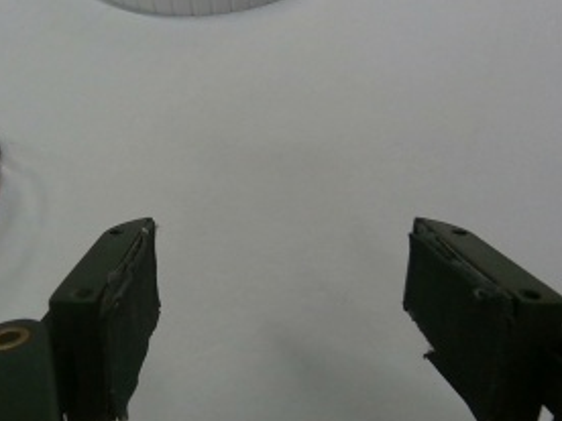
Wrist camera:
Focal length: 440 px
1. Which is farther out, the point at (355, 419) or the point at (542, 308)? Use a full sentence.
Between the point at (355, 419) and the point at (542, 308), the greater distance from the camera belongs to the point at (355, 419).
2. Find the real distance, not the image one, between the point at (542, 308) and the point at (446, 76). Use a full sentence.
As the crow flies, the point at (542, 308) to the point at (446, 76) is 17 cm.
3. I'm wondering how far the point at (27, 216) is from the point at (27, 257). Use a full sentence.
The distance separating the point at (27, 257) and the point at (27, 216) is roughly 2 cm.
